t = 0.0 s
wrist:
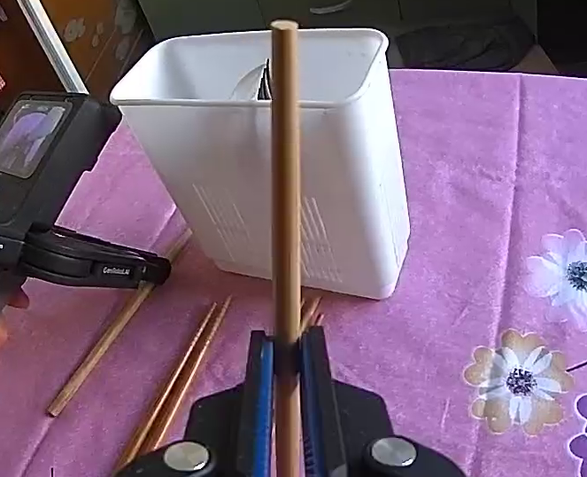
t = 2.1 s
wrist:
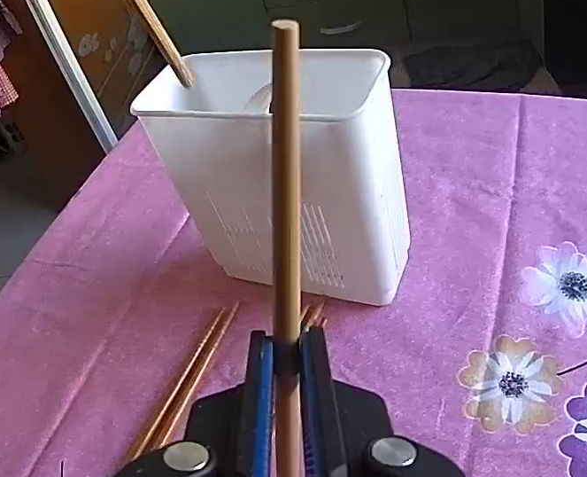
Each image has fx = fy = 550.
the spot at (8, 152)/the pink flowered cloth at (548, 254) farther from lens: The spot at (8, 152).
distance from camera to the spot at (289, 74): 3.9 inches.
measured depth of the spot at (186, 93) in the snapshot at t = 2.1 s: 13.3 inches.
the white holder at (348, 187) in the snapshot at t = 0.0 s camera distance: 10.2 inches.
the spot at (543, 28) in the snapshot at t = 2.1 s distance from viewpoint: 58.3 inches.
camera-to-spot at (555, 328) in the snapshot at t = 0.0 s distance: 11.5 inches.
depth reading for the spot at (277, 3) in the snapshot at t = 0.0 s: 68.3 inches.
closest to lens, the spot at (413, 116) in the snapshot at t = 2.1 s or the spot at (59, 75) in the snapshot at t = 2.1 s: The spot at (413, 116) in the snapshot at t = 2.1 s.
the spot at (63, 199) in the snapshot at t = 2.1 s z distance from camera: 66.3 inches.
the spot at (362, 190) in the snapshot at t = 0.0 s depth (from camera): 10.3 inches.
